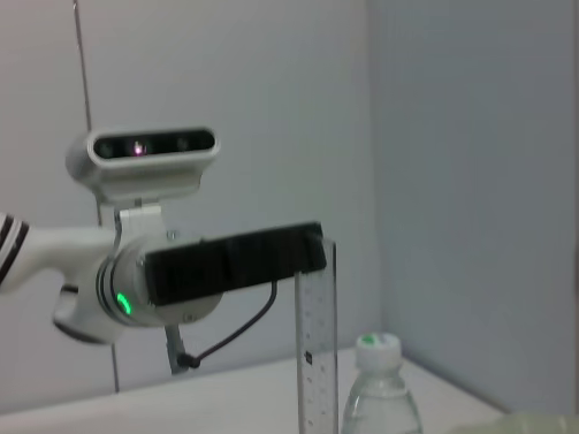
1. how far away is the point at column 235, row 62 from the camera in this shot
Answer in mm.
914 mm.
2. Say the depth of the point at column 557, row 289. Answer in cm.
68.7 cm.
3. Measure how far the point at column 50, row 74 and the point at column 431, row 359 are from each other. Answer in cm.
60.2 cm.
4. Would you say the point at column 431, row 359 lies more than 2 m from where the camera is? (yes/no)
No.
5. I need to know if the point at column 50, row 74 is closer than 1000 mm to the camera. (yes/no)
Yes.
